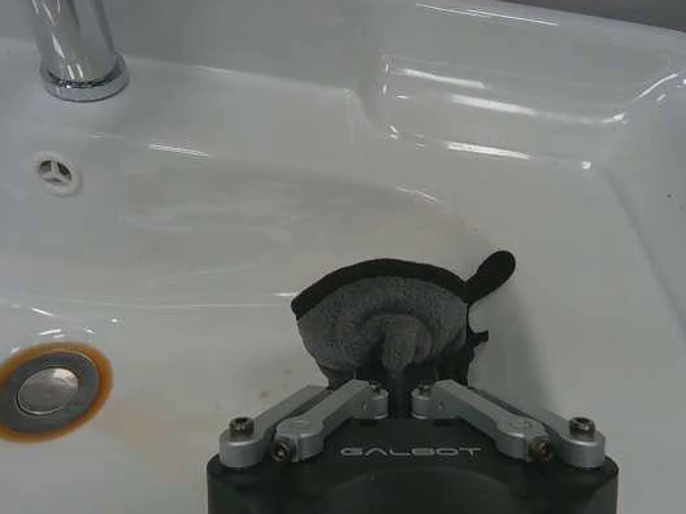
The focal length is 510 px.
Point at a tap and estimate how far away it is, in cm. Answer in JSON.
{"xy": [81, 66], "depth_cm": 29.1}
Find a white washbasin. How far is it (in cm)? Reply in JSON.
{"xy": [312, 123], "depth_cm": 32.8}
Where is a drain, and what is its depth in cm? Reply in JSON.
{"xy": [57, 173], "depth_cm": 29.6}
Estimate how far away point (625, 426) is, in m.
0.236
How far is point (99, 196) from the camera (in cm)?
30.6
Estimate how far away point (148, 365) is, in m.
0.330
